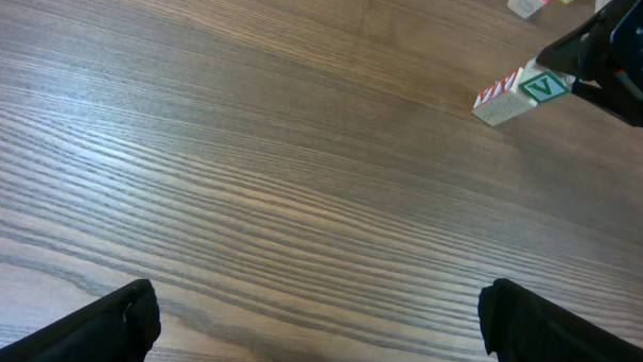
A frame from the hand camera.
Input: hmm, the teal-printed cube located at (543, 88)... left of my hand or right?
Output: Relative to my fingers, the teal-printed cube located at (543, 88) is on my right.
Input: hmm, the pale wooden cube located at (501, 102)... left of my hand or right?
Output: Relative to my fingers, the pale wooden cube located at (501, 102) is on my right.
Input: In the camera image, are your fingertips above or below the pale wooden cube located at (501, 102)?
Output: The fingertips appear below the pale wooden cube located at (501, 102) in the camera image.
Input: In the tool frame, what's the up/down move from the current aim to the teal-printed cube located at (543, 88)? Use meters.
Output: From the hand camera's perspective, the teal-printed cube located at (543, 88) is offset from the gripper centerline by 0.010 m up.
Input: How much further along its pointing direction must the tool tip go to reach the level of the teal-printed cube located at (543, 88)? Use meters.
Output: The along-axis distance from the fingertips to the teal-printed cube located at (543, 88) works out to 0.230 m.
